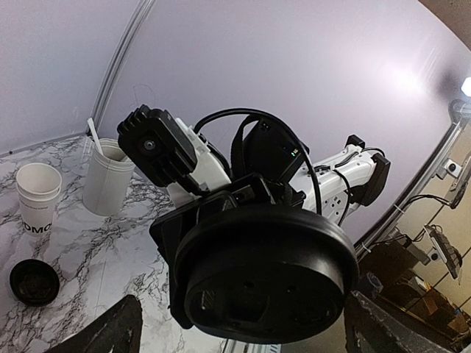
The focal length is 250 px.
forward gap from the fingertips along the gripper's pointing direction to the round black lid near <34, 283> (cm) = 13.4
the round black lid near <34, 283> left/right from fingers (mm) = left 349
